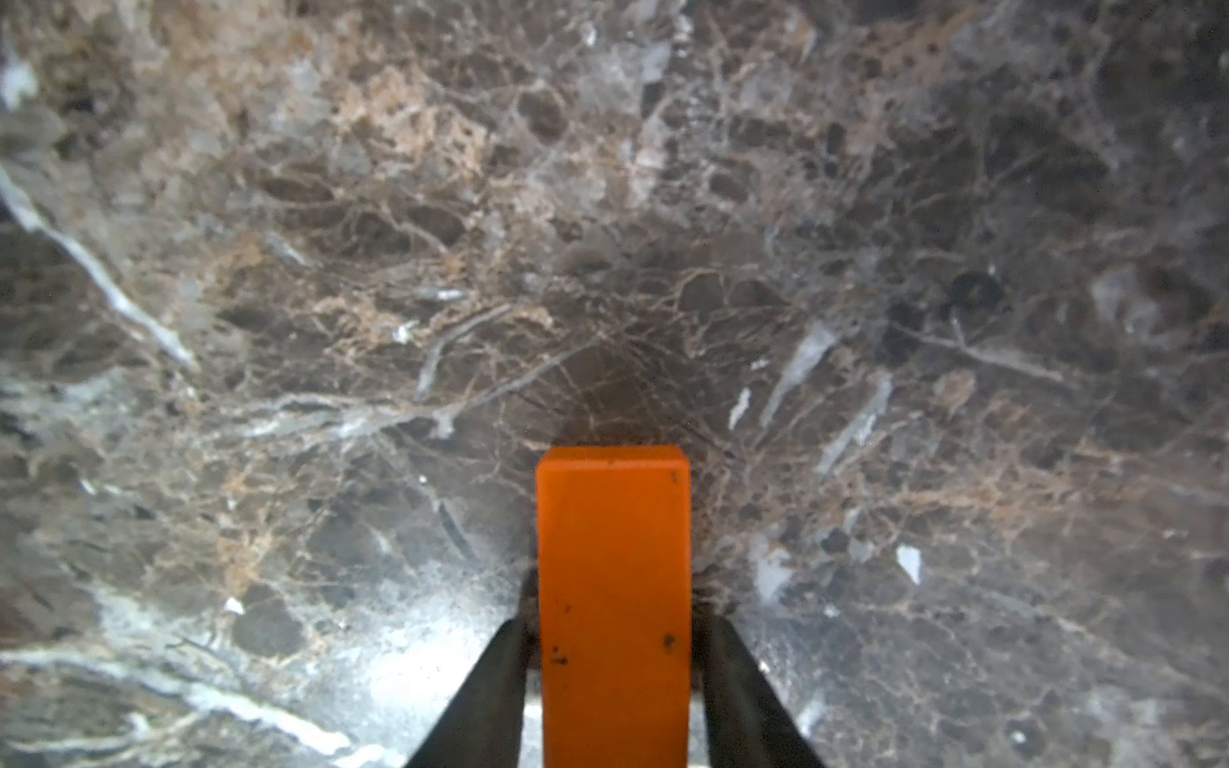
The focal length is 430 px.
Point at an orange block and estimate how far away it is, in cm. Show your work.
Position in the image: (612, 494)
Endpoints: (540, 608), (690, 607)
Size in pixels = √((690 - 540)² + (608 - 607)²) = 150 px
Real size ≈ 2.8 cm
Depth = focal length · real size / size in pixels = 430 · 2.8 / 150 = 8.0 cm
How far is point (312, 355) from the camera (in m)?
0.092
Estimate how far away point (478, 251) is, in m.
0.090
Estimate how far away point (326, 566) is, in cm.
9.6
